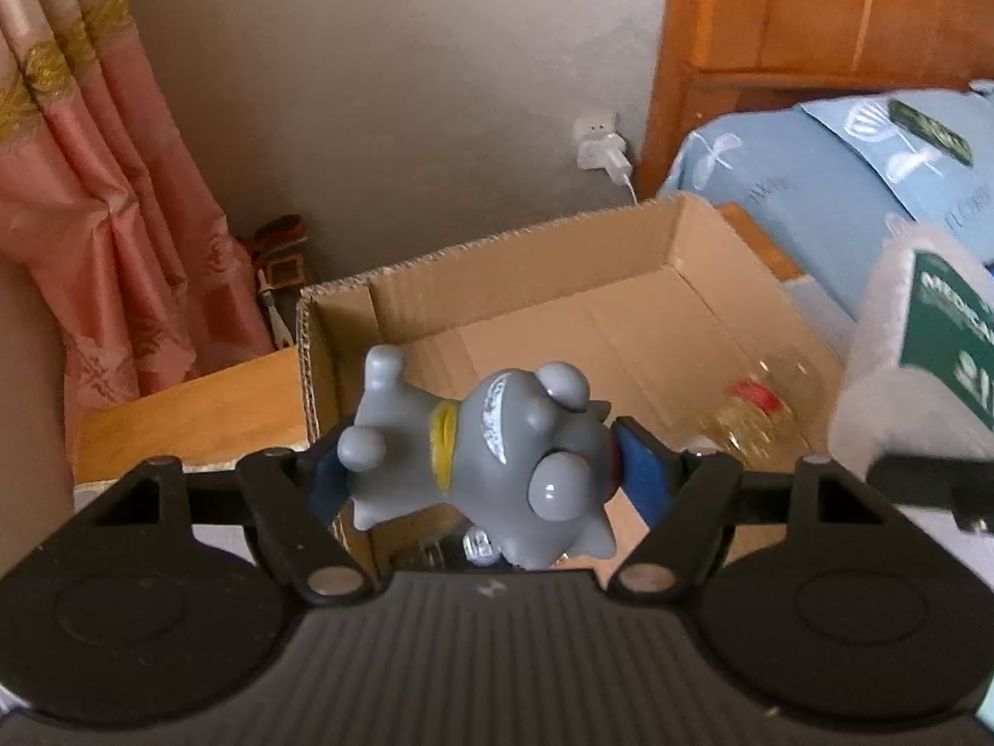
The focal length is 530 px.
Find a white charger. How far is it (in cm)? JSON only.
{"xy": [601, 150], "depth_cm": 90.8}
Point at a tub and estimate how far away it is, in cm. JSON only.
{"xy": [938, 349], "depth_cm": 9.6}
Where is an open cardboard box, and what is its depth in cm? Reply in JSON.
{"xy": [640, 249], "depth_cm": 34.0}
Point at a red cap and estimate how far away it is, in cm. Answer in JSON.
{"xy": [762, 401], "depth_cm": 22.8}
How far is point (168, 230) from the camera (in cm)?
53.2
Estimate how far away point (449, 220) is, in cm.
96.4
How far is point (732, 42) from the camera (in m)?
0.62
